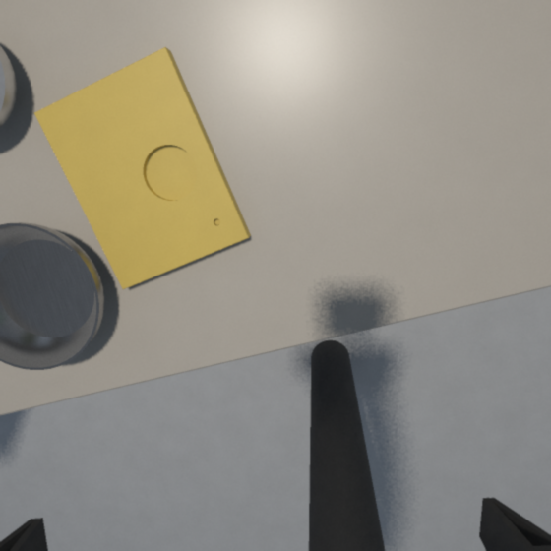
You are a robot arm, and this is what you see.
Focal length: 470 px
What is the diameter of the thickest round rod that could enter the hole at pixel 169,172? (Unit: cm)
4
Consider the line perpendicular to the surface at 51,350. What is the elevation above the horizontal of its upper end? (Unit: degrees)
37
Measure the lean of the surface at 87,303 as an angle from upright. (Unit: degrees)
90
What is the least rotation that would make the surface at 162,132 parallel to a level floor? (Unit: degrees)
0
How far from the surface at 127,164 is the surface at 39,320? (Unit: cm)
16
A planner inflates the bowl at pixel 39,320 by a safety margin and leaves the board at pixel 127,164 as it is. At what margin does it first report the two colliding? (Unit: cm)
1
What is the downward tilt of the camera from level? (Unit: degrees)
76
